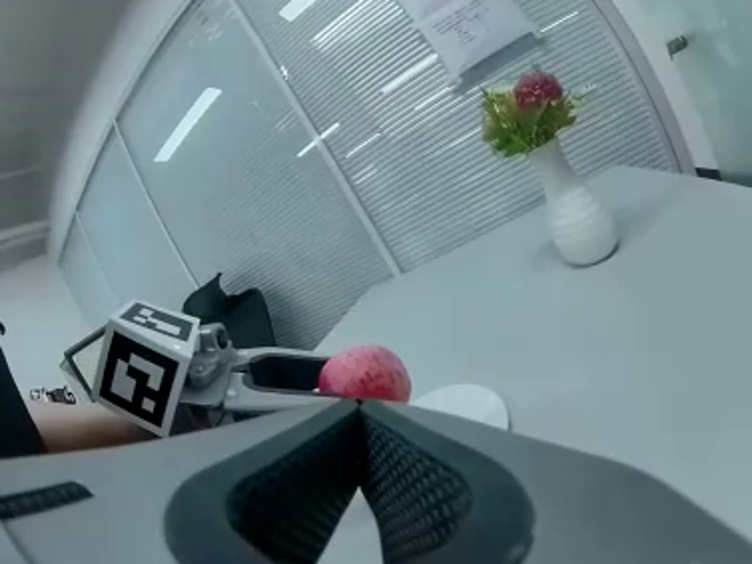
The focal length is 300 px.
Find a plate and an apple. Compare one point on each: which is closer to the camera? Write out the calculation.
Plate: at (473, 403), depth ≈ 30.4 cm
Apple: at (362, 373), depth ≈ 22.3 cm
Depths: 22.3 < 30.4
Answer: apple
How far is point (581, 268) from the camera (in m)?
0.430
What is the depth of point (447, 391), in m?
0.351
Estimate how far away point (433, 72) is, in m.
0.924
